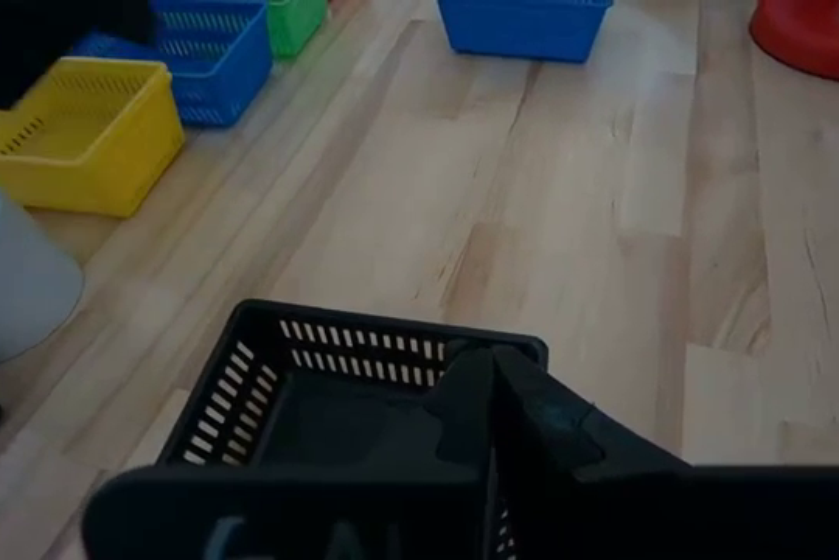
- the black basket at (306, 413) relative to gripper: 8.9 centimeters to the left; 10.4 centimeters down; 13.7 centimeters forward
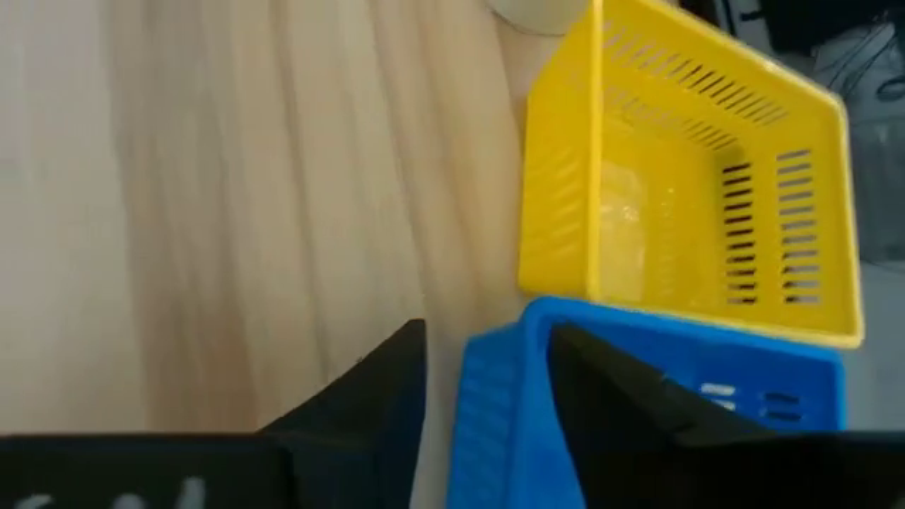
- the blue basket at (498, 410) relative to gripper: 0.3 centimeters to the right; 2.9 centimeters down; 0.9 centimeters forward
